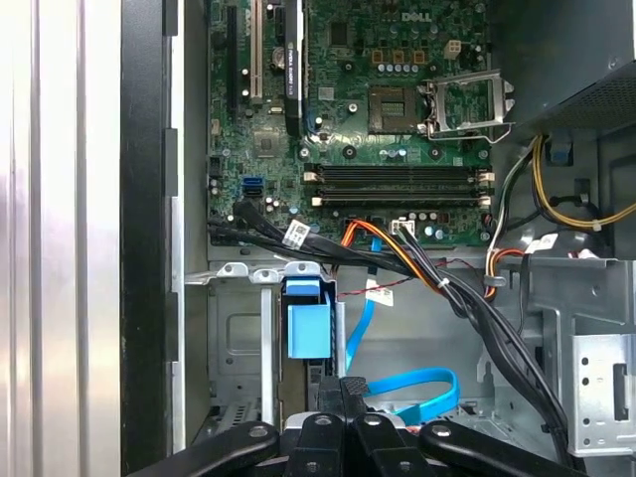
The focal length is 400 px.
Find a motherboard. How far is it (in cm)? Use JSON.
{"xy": [330, 114], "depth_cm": 34.0}
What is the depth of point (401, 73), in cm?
34.2
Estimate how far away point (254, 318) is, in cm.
34.6
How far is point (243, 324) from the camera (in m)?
0.346
